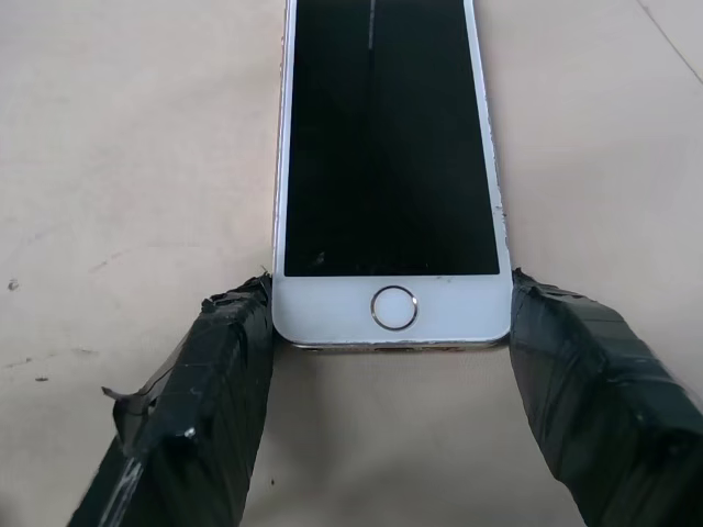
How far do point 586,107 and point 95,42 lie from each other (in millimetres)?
148

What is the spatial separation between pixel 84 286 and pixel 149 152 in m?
0.040

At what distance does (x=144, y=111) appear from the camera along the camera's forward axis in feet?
0.401

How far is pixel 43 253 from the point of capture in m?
0.108

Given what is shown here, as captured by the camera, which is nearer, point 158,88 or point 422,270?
point 422,270

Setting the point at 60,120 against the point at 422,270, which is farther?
the point at 60,120

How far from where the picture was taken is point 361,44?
11.5 cm

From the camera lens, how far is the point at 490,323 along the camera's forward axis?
92 mm

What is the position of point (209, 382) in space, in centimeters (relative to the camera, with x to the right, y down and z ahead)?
(-1.9, 1.7, 6.1)

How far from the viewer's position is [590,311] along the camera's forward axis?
72mm

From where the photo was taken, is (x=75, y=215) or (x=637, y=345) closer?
(x=637, y=345)

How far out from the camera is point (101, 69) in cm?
12.8

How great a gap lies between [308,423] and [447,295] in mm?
41

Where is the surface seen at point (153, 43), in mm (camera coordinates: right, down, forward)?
(-59, -67, 131)

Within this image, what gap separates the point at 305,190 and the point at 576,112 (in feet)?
0.269

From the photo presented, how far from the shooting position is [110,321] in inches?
4.03

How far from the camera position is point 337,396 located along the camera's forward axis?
97mm
